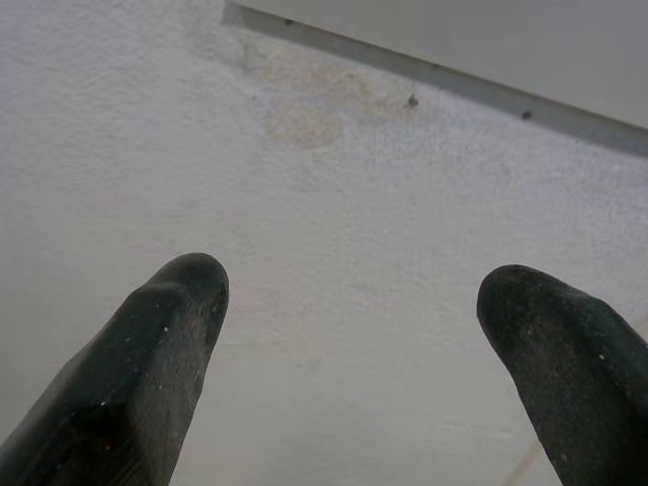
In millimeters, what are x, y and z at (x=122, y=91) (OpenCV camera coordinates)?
(-109, -80, 215)

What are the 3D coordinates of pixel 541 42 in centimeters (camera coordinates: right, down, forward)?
(9.2, -8.7, 17.6)

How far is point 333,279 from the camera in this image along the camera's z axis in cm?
26.0

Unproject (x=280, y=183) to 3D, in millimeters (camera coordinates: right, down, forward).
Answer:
(-27, -33, 230)

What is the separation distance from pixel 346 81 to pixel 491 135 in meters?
0.076

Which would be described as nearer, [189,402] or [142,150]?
[189,402]

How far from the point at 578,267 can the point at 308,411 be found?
0.222 m

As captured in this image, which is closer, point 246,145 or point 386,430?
point 246,145

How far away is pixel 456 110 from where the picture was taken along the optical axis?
0.198m

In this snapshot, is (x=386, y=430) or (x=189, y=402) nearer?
(x=189, y=402)

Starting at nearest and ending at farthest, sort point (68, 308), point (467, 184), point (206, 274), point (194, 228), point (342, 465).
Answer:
point (206, 274)
point (467, 184)
point (194, 228)
point (68, 308)
point (342, 465)

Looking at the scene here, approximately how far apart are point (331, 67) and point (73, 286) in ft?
0.790

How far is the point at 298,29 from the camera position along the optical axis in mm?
189

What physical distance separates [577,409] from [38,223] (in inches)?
12.24

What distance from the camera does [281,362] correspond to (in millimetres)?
305

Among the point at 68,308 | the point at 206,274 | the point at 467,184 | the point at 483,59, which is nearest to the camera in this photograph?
the point at 206,274

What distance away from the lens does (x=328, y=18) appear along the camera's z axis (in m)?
0.184

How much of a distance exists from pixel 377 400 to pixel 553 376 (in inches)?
10.01

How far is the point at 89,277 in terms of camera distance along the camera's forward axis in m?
0.288

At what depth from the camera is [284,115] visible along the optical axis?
210mm

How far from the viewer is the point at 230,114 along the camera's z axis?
0.701 feet

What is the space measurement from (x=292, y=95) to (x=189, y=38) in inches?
2.19

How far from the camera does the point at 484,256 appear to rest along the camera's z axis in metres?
0.237
